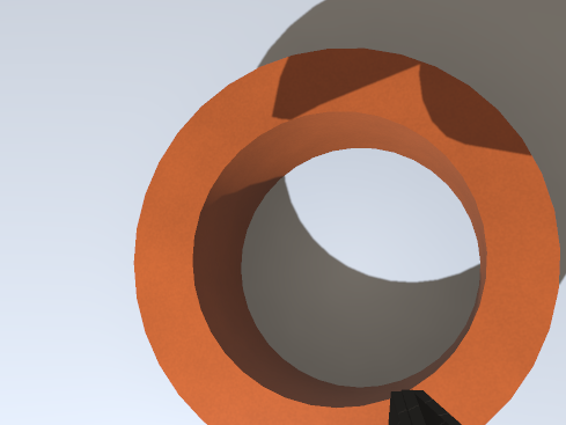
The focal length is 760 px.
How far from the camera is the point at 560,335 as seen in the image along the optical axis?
225 millimetres

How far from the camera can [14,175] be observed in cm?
27.1

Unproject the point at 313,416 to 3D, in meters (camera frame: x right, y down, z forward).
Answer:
(0.008, 0.052, 0.190)

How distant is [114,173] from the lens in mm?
262

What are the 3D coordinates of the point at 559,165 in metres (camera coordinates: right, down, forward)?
(0.084, -0.014, 0.230)

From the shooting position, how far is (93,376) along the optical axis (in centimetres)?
25.5

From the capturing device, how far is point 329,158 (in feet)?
0.808

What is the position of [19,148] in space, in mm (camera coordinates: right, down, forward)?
(-95, -23, 272)

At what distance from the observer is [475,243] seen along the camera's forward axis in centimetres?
23.3

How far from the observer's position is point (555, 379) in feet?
0.734

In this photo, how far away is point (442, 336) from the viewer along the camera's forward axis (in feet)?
0.761

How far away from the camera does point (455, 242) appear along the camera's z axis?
0.234 m
